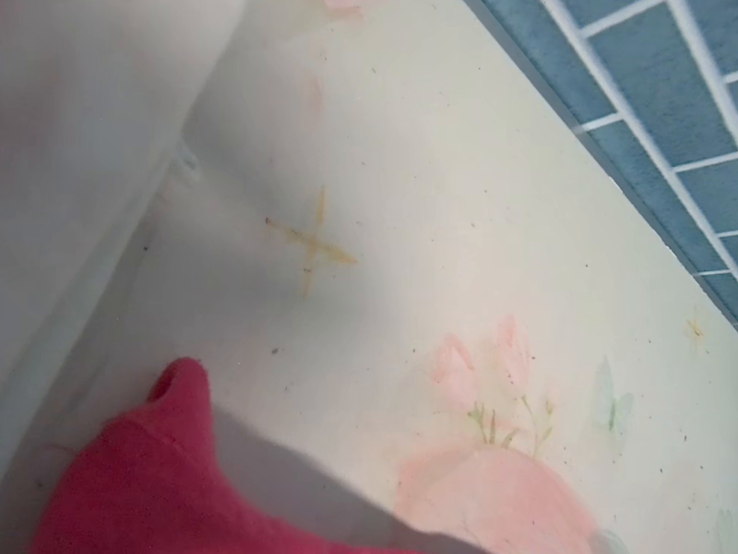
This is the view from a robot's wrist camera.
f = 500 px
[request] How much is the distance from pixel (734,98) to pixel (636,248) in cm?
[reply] about 9.0 cm
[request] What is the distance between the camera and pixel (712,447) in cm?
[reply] about 38.7 cm
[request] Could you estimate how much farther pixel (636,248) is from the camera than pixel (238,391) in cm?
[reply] about 20.0 cm
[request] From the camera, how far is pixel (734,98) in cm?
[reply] about 26.0 cm
